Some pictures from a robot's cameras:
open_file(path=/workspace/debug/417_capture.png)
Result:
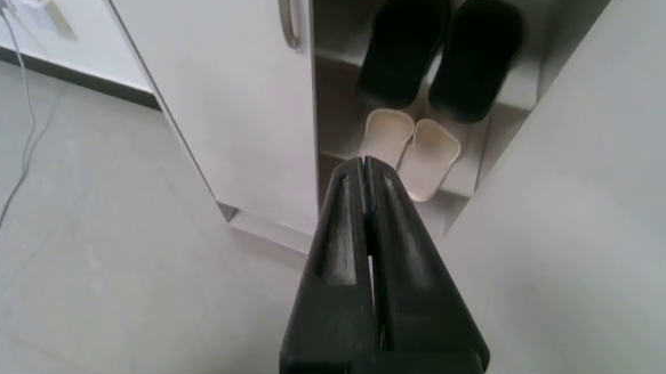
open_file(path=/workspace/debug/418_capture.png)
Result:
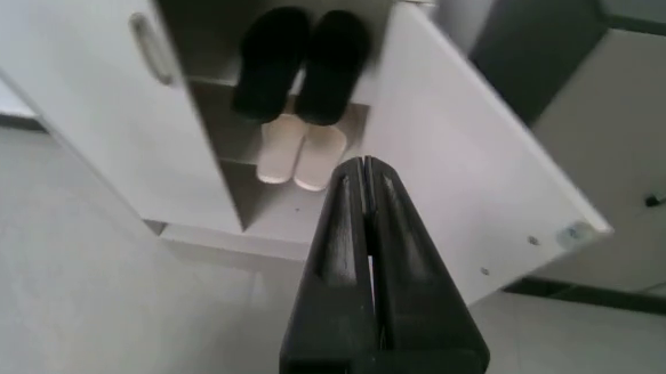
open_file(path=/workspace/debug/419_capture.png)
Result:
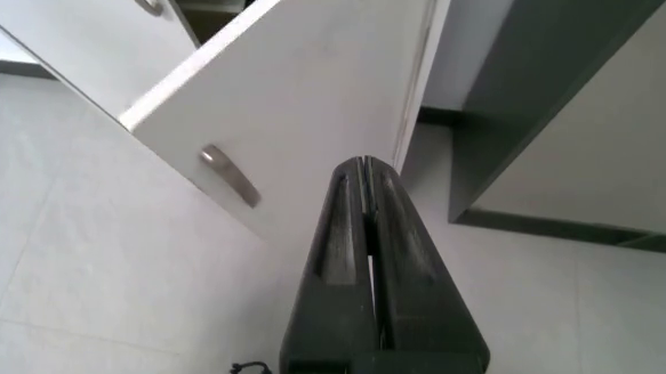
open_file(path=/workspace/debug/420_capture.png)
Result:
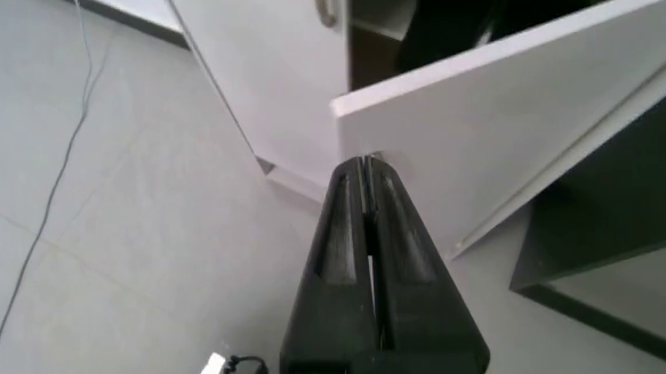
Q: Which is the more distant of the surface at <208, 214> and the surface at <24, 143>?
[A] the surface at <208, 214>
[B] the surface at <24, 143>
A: B
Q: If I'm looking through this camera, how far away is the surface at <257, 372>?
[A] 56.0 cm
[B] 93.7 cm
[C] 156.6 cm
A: B
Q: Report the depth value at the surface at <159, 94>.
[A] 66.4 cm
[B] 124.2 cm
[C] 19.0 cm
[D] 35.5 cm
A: B
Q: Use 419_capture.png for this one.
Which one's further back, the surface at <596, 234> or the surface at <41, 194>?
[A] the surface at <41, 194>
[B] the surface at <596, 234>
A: A
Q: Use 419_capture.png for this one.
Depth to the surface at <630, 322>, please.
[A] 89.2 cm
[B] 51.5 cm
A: A
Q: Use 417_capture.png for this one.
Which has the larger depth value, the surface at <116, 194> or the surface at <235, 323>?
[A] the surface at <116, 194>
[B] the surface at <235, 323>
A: A
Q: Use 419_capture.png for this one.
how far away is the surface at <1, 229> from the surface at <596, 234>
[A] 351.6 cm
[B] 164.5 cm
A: B
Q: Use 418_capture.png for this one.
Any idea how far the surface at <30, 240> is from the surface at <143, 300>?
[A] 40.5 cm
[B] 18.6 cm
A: A
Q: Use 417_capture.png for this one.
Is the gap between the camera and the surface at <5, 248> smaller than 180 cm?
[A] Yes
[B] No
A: A
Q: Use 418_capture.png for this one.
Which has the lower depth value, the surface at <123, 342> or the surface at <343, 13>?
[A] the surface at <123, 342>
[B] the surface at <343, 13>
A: B
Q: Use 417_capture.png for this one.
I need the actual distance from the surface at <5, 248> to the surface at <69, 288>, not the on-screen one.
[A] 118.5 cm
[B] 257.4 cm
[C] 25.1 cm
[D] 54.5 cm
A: C
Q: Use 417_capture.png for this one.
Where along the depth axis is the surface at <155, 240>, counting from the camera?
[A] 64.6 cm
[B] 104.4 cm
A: B
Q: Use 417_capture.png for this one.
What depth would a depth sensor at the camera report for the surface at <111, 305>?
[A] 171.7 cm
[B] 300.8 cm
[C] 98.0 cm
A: C
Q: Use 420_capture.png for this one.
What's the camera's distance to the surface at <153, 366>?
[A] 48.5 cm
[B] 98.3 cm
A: B
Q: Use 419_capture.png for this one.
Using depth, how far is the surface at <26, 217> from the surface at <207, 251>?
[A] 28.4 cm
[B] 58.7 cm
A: B
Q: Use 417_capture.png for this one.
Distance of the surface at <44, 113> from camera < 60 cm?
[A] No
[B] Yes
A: A
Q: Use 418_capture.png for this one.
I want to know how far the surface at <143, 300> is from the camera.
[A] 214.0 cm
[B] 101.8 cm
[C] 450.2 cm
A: B
